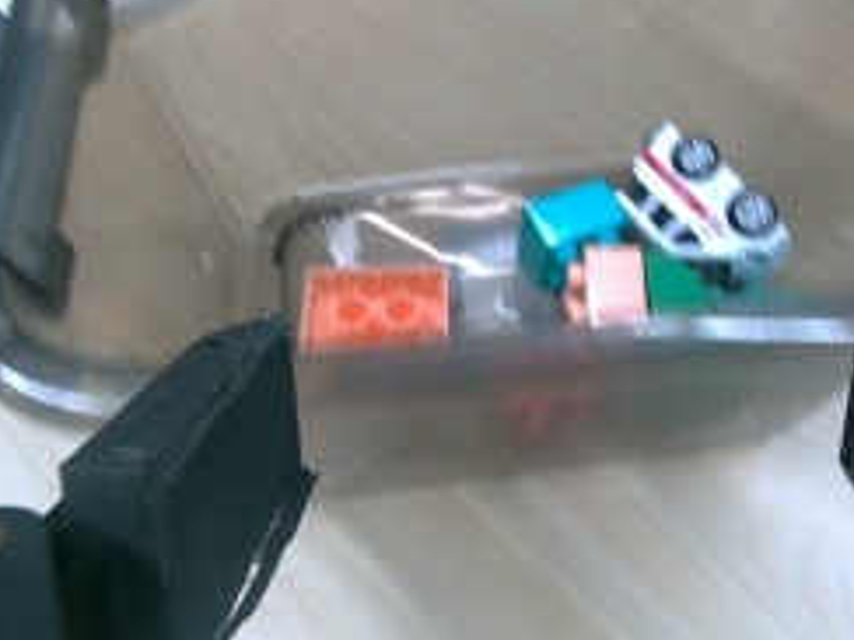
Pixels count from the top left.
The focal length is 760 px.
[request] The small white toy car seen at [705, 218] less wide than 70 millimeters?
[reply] yes
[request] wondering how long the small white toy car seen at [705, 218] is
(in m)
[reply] roughly 0.060 meters
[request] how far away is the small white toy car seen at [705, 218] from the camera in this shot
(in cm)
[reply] roughly 26.2 centimeters
